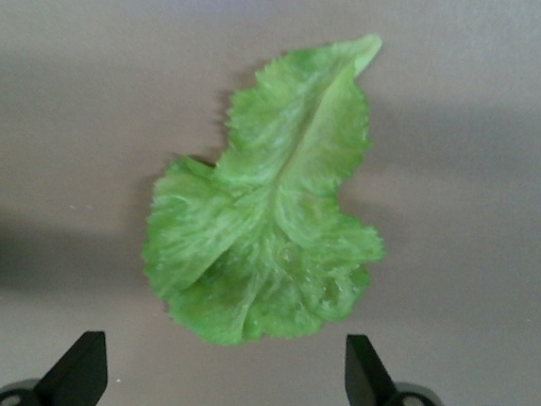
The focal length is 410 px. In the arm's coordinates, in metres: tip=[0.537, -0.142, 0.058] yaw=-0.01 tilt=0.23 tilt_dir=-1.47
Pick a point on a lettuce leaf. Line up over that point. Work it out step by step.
Lettuce leaf: at (252, 253)
Going straight down, the gripper lands at: (231, 279)
Gap right in the image: about 0.011 m
Gap up in the image: about 0.014 m
Image right, in the arm's axes = (cos(yaw), sin(yaw)) = (cos(-0.01), sin(-0.01)) = (1.000, -0.010)
Image up, in the arm's axes = (-sin(yaw), cos(yaw)) = (0.010, 1.000)
Move = gap right * image right + gap up * image up = 0.011 * (1.000, -0.010) + 0.014 * (0.010, 1.000) = (0.011, 0.014) m
Target = tip + move = (0.537, -0.142) + (0.011, 0.014) = (0.548, -0.128) m
Length of the move = sqrt(0.011^2 + 0.014^2) = 0.018 m
Lined up already (within 0.02 m)? 0.018 < 0.02, so yes
